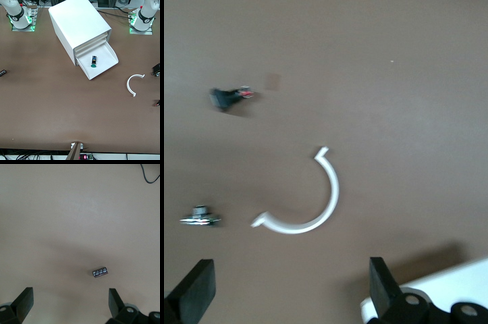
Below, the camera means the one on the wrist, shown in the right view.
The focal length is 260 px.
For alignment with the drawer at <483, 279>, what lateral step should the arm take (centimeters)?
I'd say 29.9 centimeters to the right.
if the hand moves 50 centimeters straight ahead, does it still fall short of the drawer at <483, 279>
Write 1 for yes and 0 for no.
0
